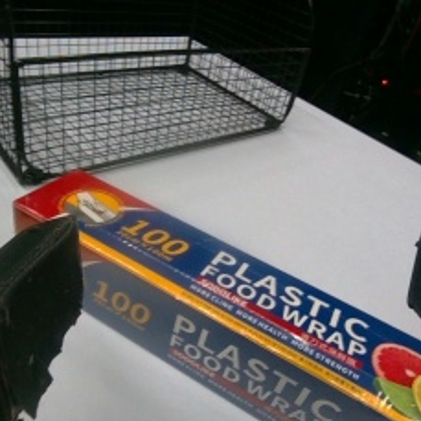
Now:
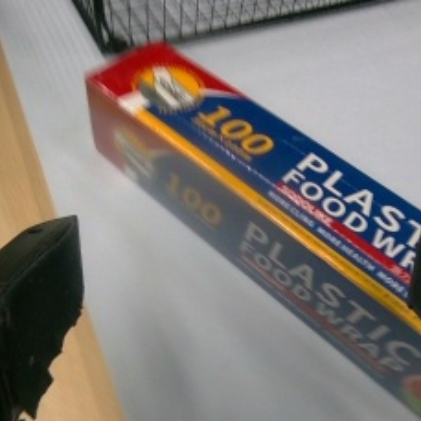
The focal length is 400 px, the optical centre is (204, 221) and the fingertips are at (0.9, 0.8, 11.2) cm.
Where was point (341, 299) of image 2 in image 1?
[266, 372]
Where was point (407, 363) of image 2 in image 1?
[330, 420]
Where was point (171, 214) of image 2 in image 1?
[100, 322]
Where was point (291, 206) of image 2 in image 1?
[211, 295]
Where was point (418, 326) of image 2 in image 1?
[331, 381]
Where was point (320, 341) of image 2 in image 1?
out of view
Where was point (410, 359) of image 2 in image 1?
[332, 415]
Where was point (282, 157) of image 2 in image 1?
[197, 255]
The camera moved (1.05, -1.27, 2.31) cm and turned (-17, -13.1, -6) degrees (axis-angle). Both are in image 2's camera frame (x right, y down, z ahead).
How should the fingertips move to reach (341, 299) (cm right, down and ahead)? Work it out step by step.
Same point in image 1: (266, 372)
Lens distortion: small
Without the rotation = (266, 372) rotated by (17, 13.1, 6) degrees = (347, 262)
Parallax in y = 262 - 299 = -37 px
Pixels from centre = 262 - 221 = 41 px
Depth = (focal length * move down - pixels from centre * move ahead) / parallax = (400 * (-1.27) - 41 * 2.31) / (-37) = (-508 - 94.71) / (-37) = -602.71 / (-37) = 16.3 cm
Right of the camera = (x - centre x) * depth / focal length = (341 - 204) * 16.3 / 400 = 5.6 cm
Down from the camera = (y - centre y) * depth / focal length = (299 - 221) * 16.3 / 400 = 3.2 cm
From the fingertips = (right, down, depth) - fingertips = (5.6, 3.2, 16.3) - (0.9, 0.8, 11.2) = (4.7, 2.4, 5.1) cm
Is that point where the fingertips would close? no
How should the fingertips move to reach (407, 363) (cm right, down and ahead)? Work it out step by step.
Same point in image 1: (330, 420)
Lens distortion: small
Without the rotation = (330, 420) rotated by (17, 13.1, 6) degrees = (405, 315)
Parallax in y = 315 - 363 = -48 px
Pixels from centre = 315 - 221 = 94 px
Depth = (focal length * move down - pixels from centre * move ahead) / parallax = (400 * (-1.27) - 94 * 2.31) / (-48) = (-508 - 217.14) / (-48) = -725.14 / (-48) = 15.1 cm
Right of the camera = (x - centre x) * depth / focal length = (407 - 204) * 15.1 / 400 = 7.7 cm
Down from the camera = (y - centre y) * depth / focal length = (363 - 221) * 15.1 / 400 = 5.4 cm
From the fingertips = (right, down, depth) - fingertips = (7.7, 5.4, 15.1) - (0.9, 0.8, 11.2) = (6.8, 4.6, 3.9) cm
Is that point where the fingertips would close? no
